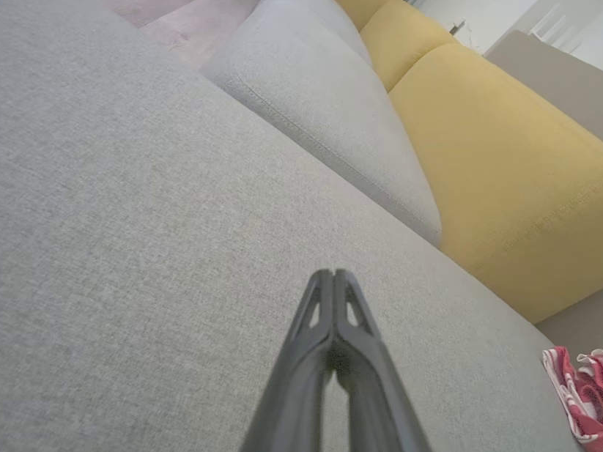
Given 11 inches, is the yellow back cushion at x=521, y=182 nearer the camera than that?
No.
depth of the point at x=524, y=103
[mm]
It's about 872 millimetres away.
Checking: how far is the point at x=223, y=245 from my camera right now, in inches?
Looks like 9 inches.
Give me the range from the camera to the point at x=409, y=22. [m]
Depth: 1.82 metres.
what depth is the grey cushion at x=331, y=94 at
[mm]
It's roughly 712 millimetres from the lens.
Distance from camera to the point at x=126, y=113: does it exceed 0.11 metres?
Yes.
